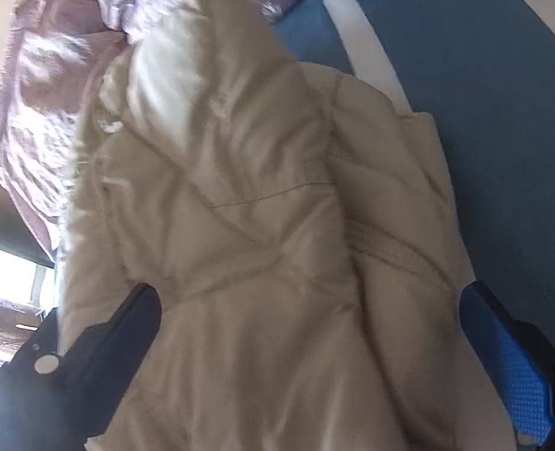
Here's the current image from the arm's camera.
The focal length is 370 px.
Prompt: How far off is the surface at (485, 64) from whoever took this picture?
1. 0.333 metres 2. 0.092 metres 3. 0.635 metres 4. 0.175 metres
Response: 4

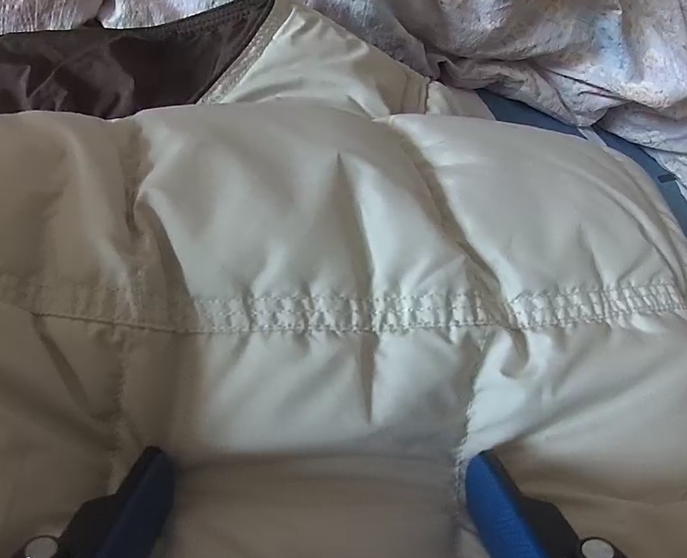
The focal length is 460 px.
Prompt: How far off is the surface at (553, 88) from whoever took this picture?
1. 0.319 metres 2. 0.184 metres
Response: 1

